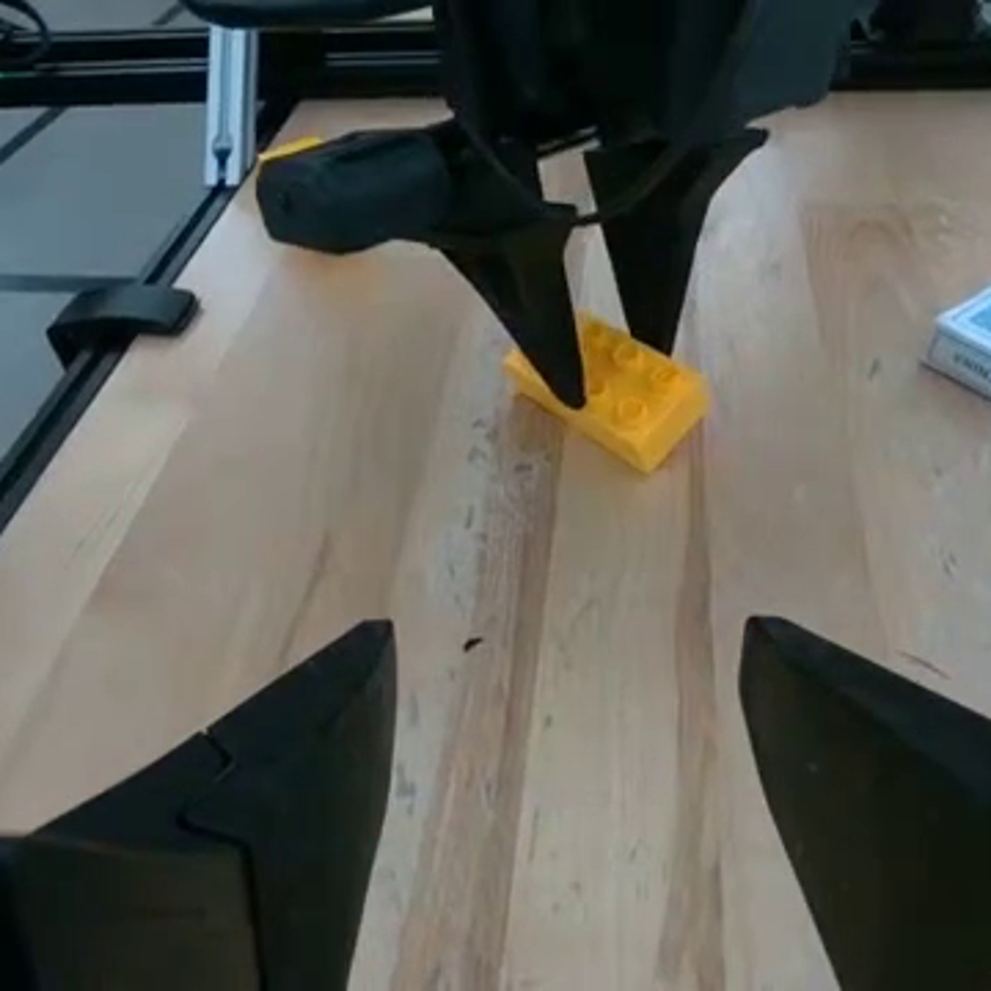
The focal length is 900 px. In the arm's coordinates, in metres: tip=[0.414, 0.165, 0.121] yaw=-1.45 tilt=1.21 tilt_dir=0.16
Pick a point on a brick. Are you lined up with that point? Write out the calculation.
Brick: at (620, 400)
Spot straight below the gripper: below the image
Error right in the image ≈ 0.025 m
Error up in the image ≈ 0.172 m
Image right, in the arm's axes = (cos(yaw), sin(yaw)) = (cos(-1.45), sin(-1.45)) = (0.121, -0.993)
Image up, in the arm's axes = (-sin(yaw), cos(yaw)) = (0.993, 0.121)
Move = error right × image right + error up × image up = 0.025 × (0.121, -0.993) + 0.172 × (0.993, 0.121) = (0.174, -0.004) m
Target = tip + move = (0.414, 0.165) + (0.174, -0.004) = (0.588, 0.161) m
Distance to move = √(0.174² + (-0.004)²) = 0.174 m
Lined up (within 0.02 m)? 0.174 ≥ 0.02, so no
